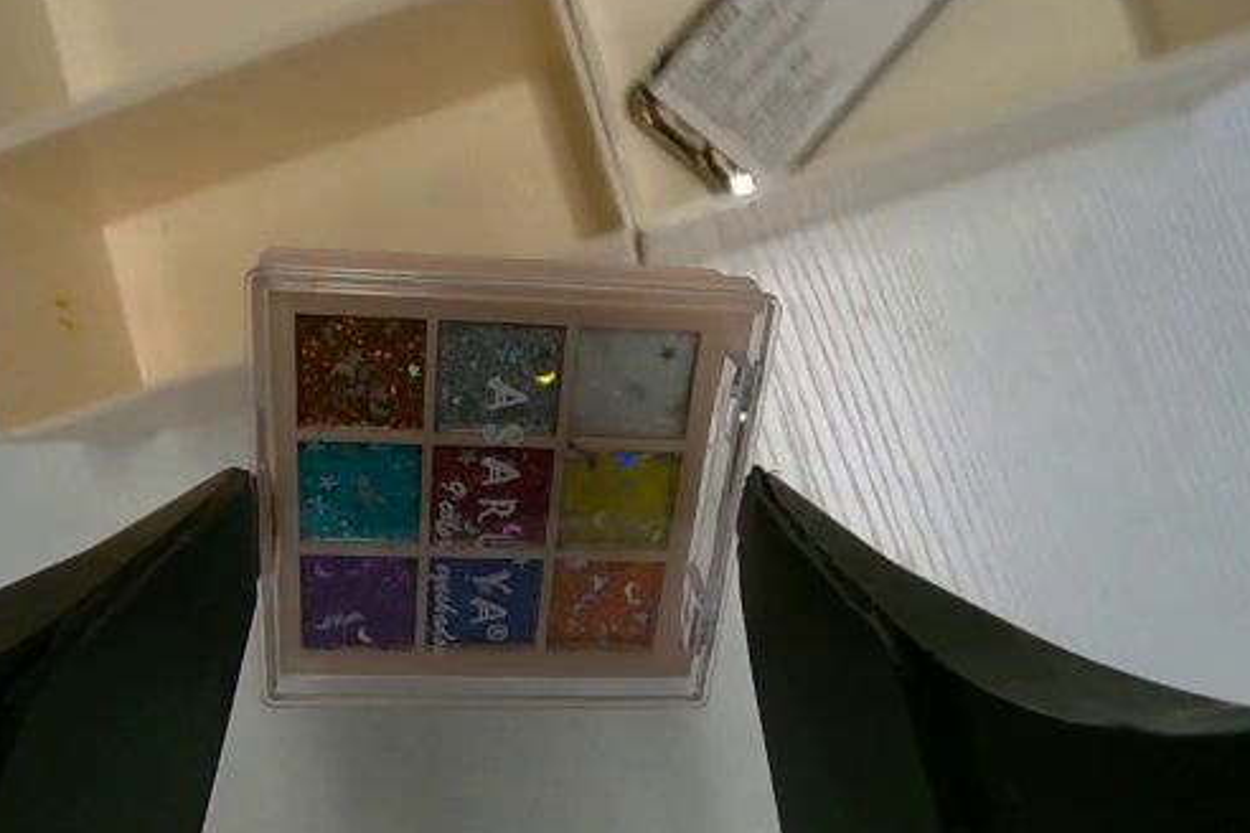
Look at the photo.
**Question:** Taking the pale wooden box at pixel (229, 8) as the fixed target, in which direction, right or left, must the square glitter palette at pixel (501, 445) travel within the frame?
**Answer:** left

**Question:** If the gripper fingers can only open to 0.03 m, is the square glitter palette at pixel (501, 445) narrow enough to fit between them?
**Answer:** no

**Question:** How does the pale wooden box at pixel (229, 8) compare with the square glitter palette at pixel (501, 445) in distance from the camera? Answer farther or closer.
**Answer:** farther

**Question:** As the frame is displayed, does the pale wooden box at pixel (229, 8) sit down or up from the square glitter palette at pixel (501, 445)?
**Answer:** up

